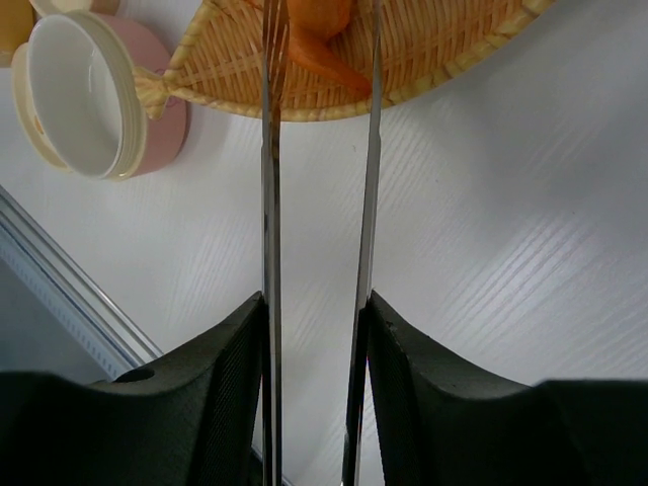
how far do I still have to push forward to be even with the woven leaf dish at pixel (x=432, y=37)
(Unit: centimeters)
The woven leaf dish at pixel (x=432, y=37): 11.6 centimeters.

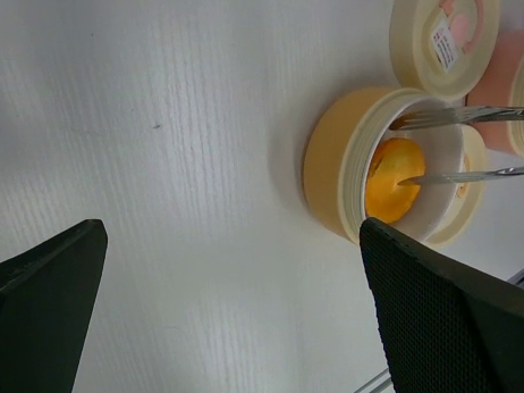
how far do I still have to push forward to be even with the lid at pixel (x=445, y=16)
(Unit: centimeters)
The lid at pixel (x=445, y=16): 22.7 centimeters.

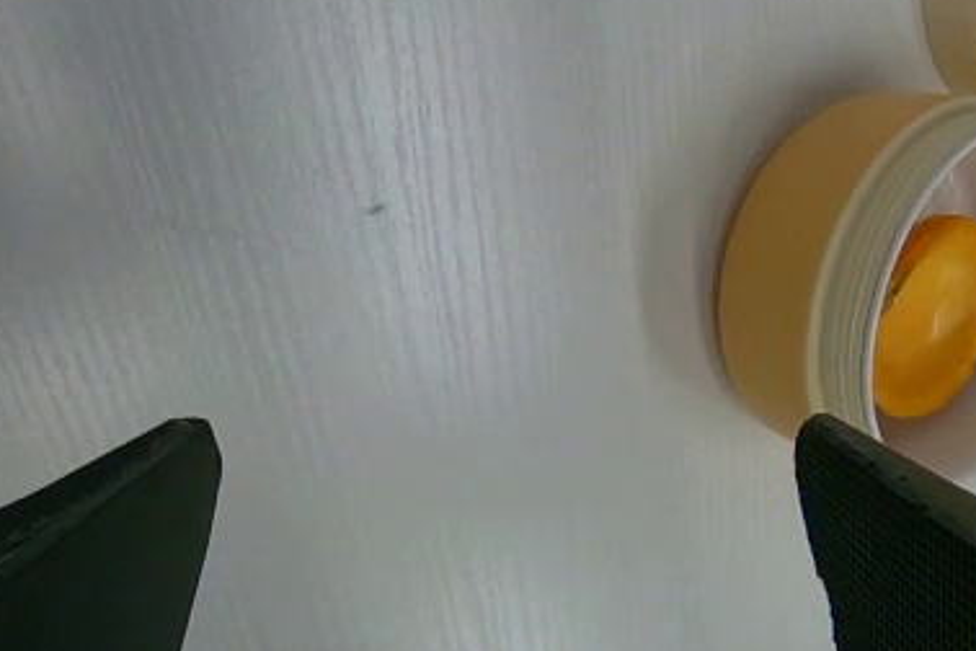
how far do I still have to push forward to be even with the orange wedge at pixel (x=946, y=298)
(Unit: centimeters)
The orange wedge at pixel (x=946, y=298): 11.7 centimeters.

